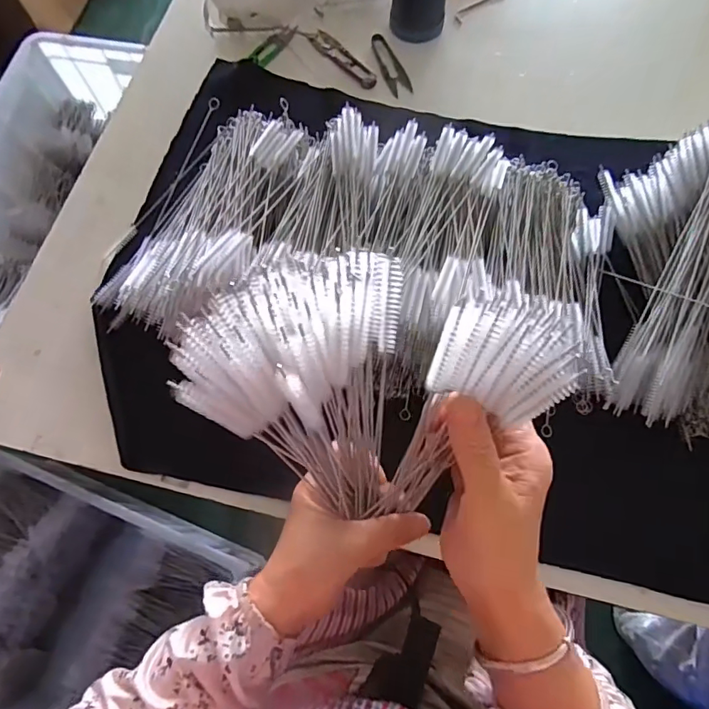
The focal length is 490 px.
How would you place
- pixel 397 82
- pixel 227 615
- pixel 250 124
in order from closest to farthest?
pixel 227 615 < pixel 250 124 < pixel 397 82

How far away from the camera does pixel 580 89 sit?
591mm

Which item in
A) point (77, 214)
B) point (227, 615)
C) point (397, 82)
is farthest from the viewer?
point (397, 82)

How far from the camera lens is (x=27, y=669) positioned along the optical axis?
0.91m

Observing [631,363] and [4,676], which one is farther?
[4,676]

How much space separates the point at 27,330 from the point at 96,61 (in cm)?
75.1

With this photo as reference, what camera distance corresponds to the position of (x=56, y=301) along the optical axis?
493 mm

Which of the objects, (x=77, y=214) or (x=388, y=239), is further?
(x=77, y=214)

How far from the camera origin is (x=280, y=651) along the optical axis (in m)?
0.31

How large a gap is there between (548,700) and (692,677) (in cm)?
82.6

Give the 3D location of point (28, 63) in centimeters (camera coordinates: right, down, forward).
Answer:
(-60.0, -53.6, 89.4)

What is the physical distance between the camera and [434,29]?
2.005 ft

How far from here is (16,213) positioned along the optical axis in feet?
2.98

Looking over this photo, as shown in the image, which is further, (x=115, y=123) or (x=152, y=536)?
(x=152, y=536)

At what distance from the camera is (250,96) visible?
592mm

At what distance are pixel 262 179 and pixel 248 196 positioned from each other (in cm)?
2.5

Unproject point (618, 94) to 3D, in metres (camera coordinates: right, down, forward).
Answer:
(0.319, -0.315, 0.588)

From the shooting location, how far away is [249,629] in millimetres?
295

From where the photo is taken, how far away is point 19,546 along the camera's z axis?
89.1cm

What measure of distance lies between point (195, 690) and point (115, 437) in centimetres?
23.4

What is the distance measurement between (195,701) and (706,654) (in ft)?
3.03

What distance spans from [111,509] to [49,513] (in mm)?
170

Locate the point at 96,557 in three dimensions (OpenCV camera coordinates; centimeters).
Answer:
(-54.5, 43.0, 102.7)
